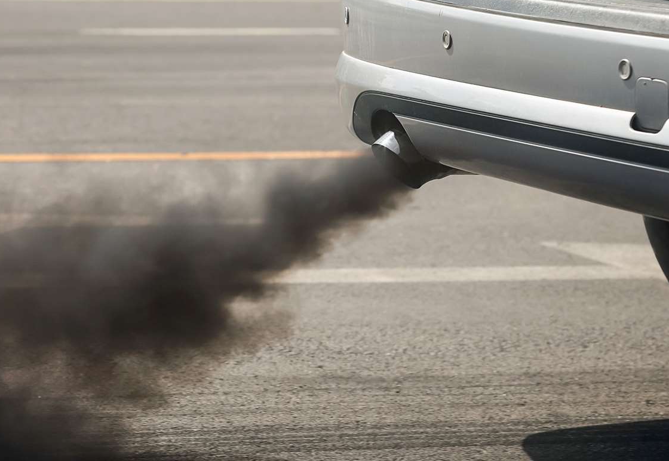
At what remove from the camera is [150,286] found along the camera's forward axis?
807 cm

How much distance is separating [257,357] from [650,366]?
1234 millimetres

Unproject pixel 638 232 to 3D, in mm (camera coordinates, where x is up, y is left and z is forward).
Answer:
(-9, -1343, 10502)

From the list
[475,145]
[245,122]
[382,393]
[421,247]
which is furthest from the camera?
[245,122]

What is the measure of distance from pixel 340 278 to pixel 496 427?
265 centimetres

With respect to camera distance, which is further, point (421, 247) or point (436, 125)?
point (421, 247)

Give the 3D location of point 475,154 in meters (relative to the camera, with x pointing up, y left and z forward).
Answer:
(0.18, -0.33, 5.58)

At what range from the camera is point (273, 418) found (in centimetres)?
655

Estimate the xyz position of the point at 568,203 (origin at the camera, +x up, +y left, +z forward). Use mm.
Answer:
(127, -1118, 11333)

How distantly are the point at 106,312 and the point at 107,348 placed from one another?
0.93 feet

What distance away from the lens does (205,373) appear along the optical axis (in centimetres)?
715

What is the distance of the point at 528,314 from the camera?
8322 millimetres

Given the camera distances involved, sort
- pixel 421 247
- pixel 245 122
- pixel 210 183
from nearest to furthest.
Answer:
pixel 421 247, pixel 210 183, pixel 245 122

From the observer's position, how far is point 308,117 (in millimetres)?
15162

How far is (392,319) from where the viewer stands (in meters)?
8.22

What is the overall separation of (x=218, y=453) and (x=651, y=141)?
1.81 m

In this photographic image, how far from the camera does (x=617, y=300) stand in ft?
28.5

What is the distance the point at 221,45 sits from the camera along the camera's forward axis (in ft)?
68.2

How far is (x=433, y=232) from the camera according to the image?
10.4m

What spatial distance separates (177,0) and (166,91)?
9337mm

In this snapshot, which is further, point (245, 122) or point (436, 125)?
point (245, 122)

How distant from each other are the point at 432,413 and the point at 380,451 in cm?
52

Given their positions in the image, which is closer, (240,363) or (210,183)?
(240,363)
